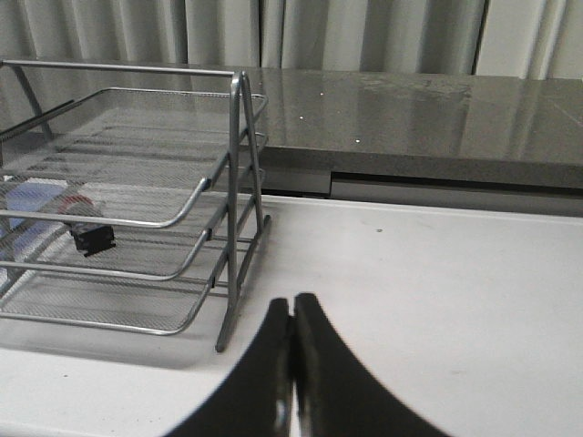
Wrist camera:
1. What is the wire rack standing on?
The wire rack is standing on a white surface.
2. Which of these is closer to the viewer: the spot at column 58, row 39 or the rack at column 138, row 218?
The rack at column 138, row 218
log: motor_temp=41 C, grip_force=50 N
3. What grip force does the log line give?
The log line gives a grip force of 50 N.
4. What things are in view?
A wire rack, a small dark and reddish object, a white tabletop, a dark counter, a gripper
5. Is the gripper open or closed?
The gripper looks closed, with its dark tips together.
